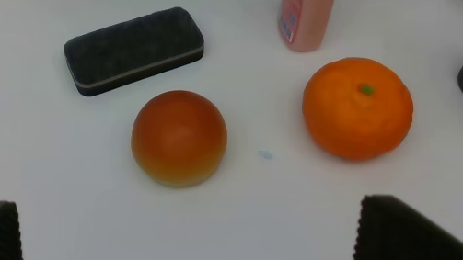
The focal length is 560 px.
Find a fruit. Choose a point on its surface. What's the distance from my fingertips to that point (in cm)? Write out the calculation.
Where the fingertips would meet: pixel (188, 216), depth ≈ 12.4 cm
Fruit: pixel (357, 102), depth ≈ 35.2 cm
Forward = object depth - fingertip depth = 35.2 - 12.4 = 22.8 cm
Right of the fingertips ≈ 11.2 cm
Down from the fingertips ≈ -1.6 cm
Straight-line distance = √(forward² + right² + down²) = √(22.8² + 11.2² + (-1.6)²) = 25.5 cm
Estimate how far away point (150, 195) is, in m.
0.363
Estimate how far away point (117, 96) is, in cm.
41.3
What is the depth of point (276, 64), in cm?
43.6
